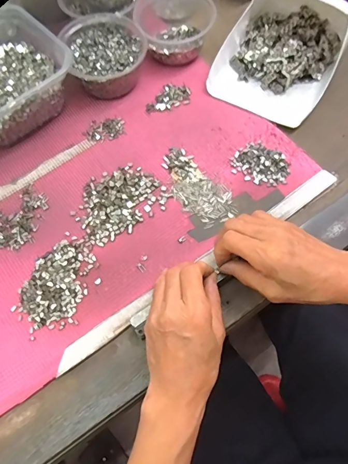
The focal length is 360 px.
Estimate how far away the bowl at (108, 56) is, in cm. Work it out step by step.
Edges: (58, 37), (145, 37)
Actual span ≈ 12.1 cm
Apparent span = 145 − 58 = 87 px
Distance from the camera = focal length × actual span / apparent span = 360 × 12.1 / 87 = 50.1 cm
